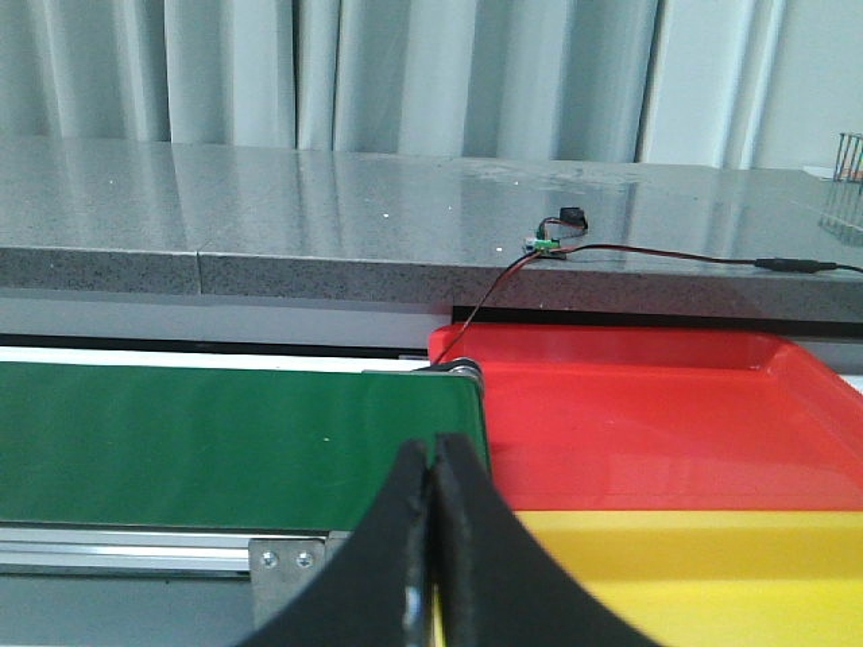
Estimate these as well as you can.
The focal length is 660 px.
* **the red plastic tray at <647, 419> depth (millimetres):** 520
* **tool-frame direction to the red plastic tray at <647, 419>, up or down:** down
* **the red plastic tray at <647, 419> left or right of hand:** right
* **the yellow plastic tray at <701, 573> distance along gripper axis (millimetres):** 190
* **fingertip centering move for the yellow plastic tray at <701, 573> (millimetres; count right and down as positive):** [142, 188]
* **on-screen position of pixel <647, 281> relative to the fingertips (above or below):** above
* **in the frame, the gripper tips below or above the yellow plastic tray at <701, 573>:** above
